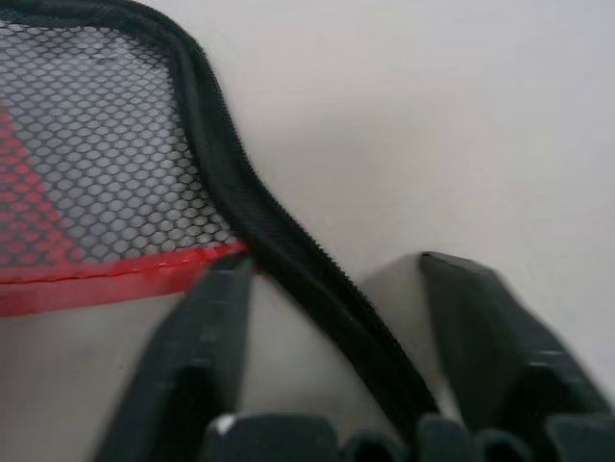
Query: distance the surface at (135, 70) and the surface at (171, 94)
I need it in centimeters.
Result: 1.9 cm
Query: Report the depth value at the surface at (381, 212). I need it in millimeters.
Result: 112 mm
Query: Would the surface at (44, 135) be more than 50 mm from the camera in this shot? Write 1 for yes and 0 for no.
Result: 1
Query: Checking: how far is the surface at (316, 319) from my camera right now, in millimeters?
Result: 99 mm
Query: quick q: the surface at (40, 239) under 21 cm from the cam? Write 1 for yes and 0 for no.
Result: 1
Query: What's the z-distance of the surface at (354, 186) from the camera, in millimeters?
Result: 116 mm
